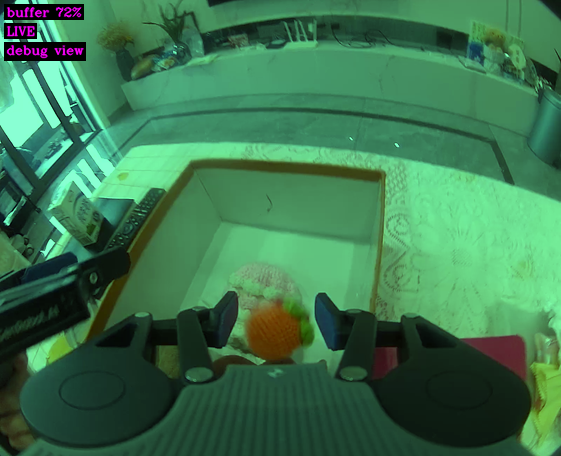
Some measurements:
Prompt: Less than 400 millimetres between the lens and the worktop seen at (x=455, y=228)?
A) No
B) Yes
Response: B)

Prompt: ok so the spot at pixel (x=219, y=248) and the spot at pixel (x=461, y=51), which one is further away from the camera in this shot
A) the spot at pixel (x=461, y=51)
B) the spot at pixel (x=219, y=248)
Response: A)

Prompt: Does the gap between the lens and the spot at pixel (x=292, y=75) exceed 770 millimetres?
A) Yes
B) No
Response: A)

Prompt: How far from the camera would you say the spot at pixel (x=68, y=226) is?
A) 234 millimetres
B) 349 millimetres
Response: B)

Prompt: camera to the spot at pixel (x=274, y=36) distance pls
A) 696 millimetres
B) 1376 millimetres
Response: B)

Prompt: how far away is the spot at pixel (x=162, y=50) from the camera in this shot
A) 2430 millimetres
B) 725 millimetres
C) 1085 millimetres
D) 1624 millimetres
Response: D)

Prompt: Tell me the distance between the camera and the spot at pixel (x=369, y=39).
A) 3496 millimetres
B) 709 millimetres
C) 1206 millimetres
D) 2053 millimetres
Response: C)

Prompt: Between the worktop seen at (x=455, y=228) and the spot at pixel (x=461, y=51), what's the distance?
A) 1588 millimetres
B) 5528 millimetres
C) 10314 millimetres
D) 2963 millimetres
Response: A)

